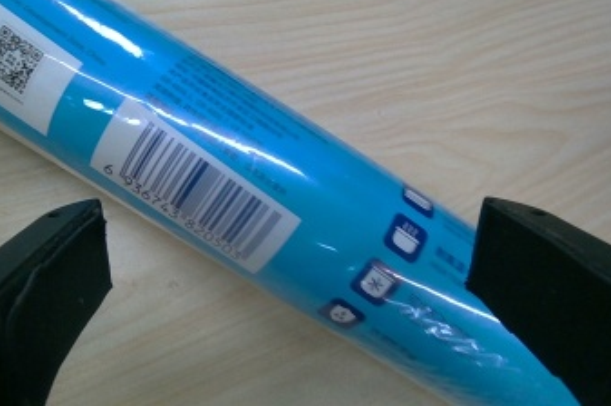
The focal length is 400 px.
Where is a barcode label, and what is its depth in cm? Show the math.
Location: (147, 156)
Edges: (107, 129), (279, 248)
Span in pixels = sqrt((279 - 107)**2 + (248 - 129)**2) = 209 px
True span ~ 6.3 cm
Distance from the camera = focal length * true span / span in pixels = 400 * 6.3 / 209 = 12.1 cm
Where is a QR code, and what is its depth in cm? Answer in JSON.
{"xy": [13, 57], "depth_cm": 11.7}
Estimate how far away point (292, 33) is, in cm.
20.0
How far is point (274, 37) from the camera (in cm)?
19.7
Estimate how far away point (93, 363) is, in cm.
14.3
